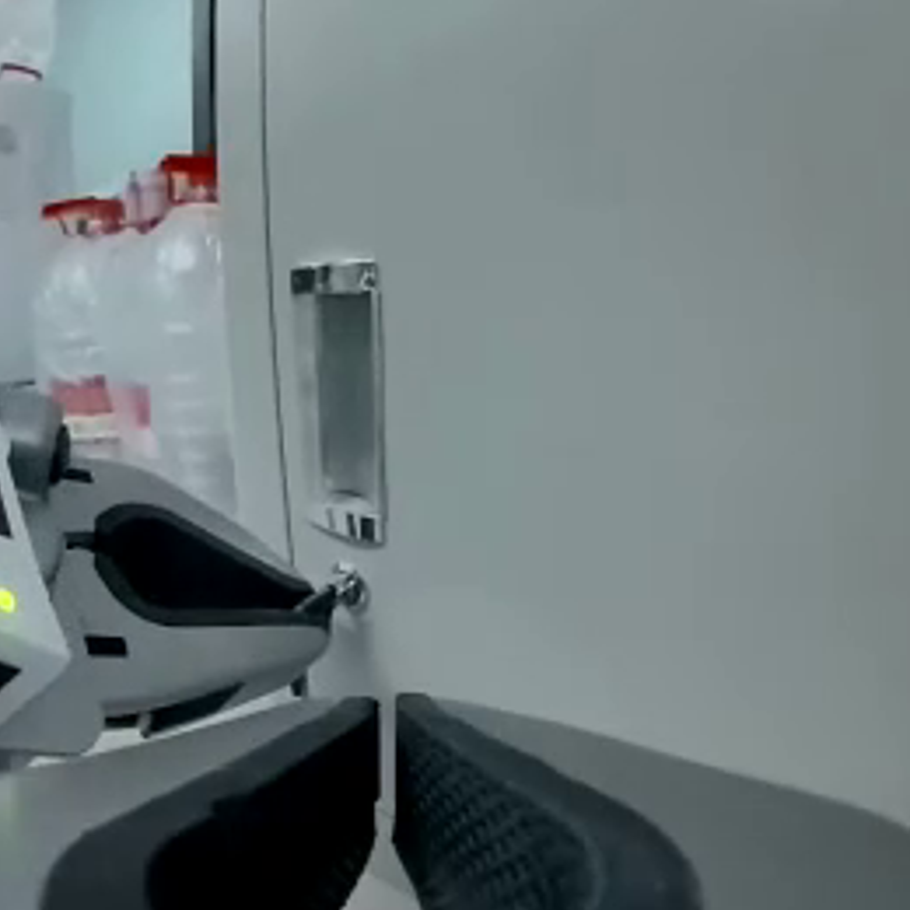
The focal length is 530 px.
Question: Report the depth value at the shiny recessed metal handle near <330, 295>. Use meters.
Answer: I'd say 0.215 meters.

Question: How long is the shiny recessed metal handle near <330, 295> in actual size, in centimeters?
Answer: 12.1 centimeters or so.

